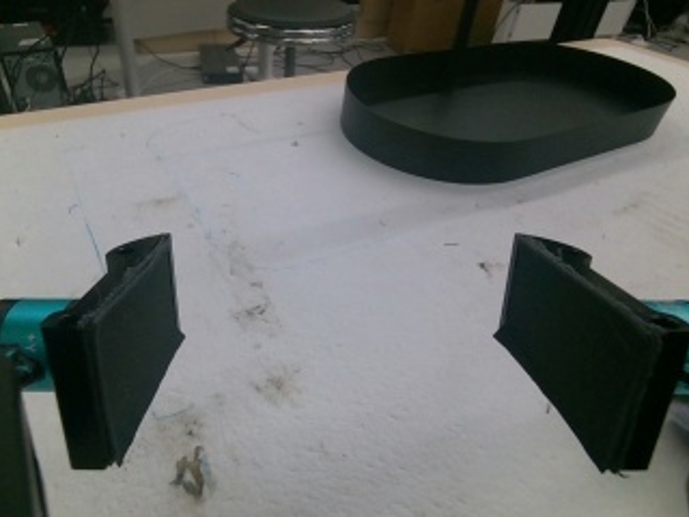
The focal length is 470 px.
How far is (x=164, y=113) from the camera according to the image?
0.343 metres

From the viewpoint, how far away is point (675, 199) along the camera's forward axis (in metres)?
0.324

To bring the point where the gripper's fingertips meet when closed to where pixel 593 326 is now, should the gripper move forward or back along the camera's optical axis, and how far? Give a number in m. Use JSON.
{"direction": "back", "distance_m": 0.032}

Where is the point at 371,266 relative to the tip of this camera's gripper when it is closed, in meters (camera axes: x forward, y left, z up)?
(0.121, -0.014, 0.004)

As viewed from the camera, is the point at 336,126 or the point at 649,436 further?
the point at 336,126

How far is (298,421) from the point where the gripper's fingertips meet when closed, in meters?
0.074

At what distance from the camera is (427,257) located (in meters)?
0.245

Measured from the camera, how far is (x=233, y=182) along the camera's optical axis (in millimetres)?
279

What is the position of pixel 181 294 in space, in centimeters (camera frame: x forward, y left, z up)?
(20.4, 7.3, -1.6)

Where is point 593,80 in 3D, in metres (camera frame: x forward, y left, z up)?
(0.469, -0.236, 0.170)

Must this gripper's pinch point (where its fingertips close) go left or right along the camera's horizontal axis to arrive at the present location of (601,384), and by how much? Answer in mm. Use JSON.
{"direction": "right", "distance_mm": 43}

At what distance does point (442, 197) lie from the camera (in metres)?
0.293

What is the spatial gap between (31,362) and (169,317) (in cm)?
2.8

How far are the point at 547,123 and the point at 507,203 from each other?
0.147 meters

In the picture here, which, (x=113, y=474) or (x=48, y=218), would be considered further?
(x=48, y=218)

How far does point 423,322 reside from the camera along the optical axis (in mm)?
211

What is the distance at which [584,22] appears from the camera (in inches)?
52.36

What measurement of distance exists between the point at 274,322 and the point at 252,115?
21.1cm

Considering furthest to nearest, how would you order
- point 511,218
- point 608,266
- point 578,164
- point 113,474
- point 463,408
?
point 578,164 → point 511,218 → point 608,266 → point 463,408 → point 113,474

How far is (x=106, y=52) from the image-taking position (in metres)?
2.149

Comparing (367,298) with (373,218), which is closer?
(367,298)

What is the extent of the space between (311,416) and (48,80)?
60.47 inches

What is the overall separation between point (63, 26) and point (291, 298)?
2608mm

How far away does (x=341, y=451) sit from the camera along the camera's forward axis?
16.0cm

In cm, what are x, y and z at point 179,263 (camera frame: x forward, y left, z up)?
(21.9, 7.9, -0.3)

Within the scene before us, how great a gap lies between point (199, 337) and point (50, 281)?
7.8cm

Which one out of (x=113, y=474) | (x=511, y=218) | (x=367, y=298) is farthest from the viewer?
(x=511, y=218)
